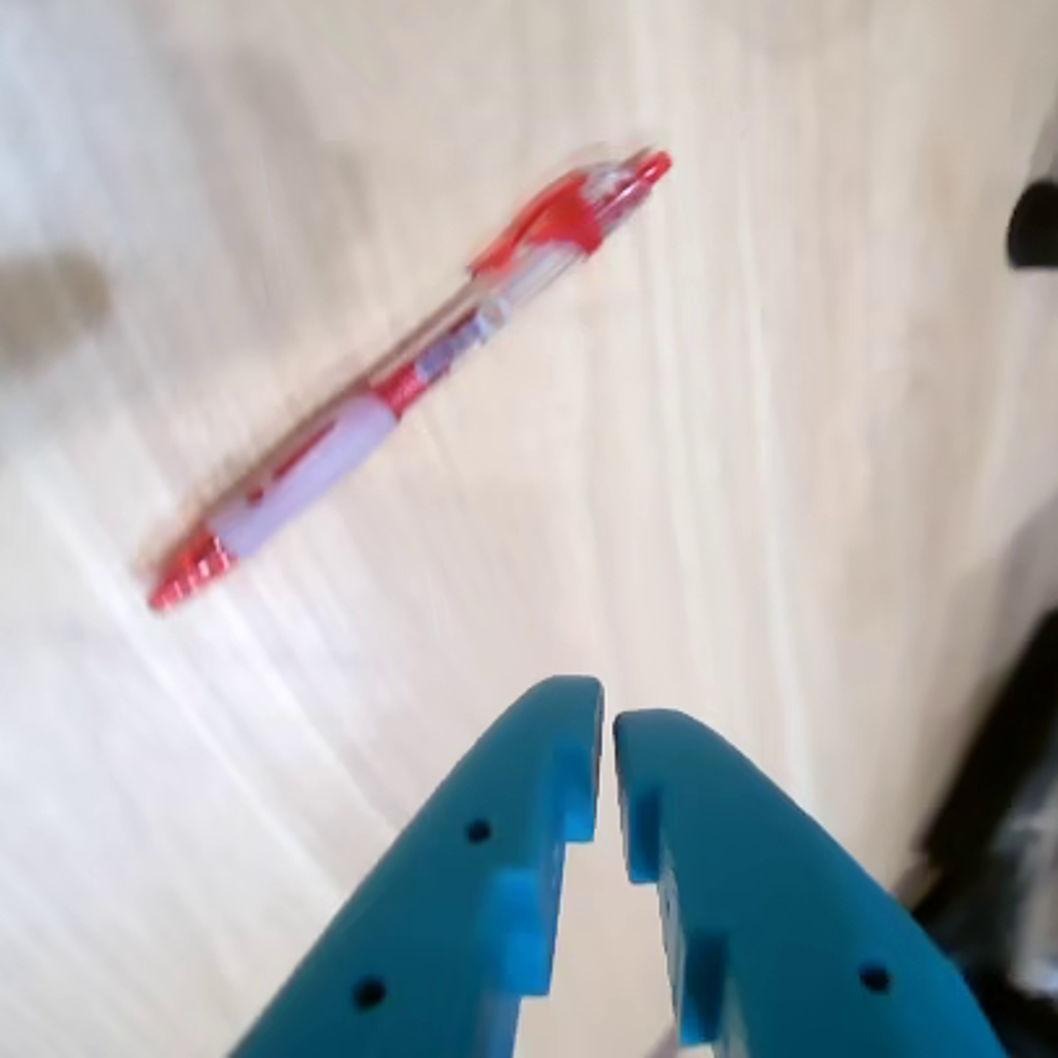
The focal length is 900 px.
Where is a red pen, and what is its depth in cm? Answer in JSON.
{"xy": [405, 368], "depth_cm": 19.2}
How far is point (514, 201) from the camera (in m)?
0.20
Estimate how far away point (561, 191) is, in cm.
20.9
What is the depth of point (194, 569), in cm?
18.0
